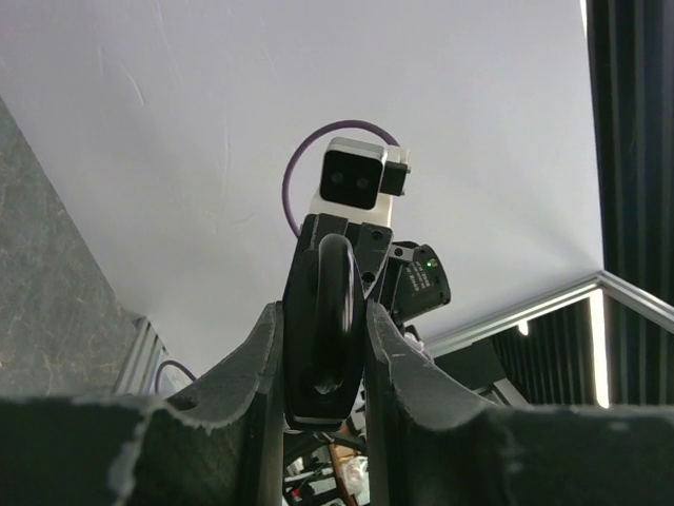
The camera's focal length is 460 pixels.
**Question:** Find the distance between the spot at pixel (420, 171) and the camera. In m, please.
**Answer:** 0.837

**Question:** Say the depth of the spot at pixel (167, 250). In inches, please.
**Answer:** 31.4

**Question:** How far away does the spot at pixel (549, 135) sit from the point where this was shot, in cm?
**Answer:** 85.9

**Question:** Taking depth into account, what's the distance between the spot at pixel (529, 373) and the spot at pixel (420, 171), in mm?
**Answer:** 4388

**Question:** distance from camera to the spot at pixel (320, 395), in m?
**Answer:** 0.119

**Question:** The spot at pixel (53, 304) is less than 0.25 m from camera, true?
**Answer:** no

